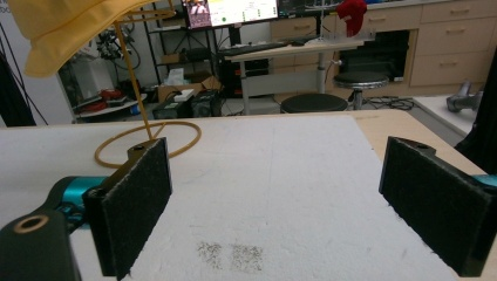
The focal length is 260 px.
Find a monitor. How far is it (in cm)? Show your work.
Location: (209, 14)
Edge pixels: (185, 15), (277, 15)
Apparent span = 277 − 185 = 92 px
Real span ≈ 59.2 cm
Depth = focal length × real span ÷ apparent span = 260 × 59.2 ÷ 92 = 167.3 cm
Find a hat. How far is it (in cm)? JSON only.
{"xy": [349, 14], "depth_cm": 139.5}
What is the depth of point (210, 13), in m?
1.639
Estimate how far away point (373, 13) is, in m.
2.193
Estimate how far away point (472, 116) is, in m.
1.785
